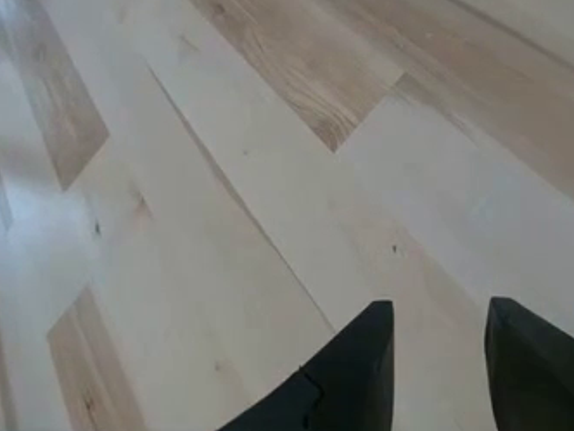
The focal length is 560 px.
Between the spot at pixel (165, 359) and the spot at pixel (64, 47), the one lying at greater depth is the spot at pixel (64, 47).
The spot at pixel (158, 329) is at a depth of 262 mm.
Between the spot at pixel (128, 407) and the spot at pixel (99, 26), the one more in the foreground is the spot at pixel (128, 407).
The spot at pixel (357, 11) sits 250 mm from the camera.
The range from the camera to the spot at pixel (206, 262) is 256 mm.
distance from the spot at pixel (357, 11) to the spot at pixel (128, 407) is roughly 200 mm
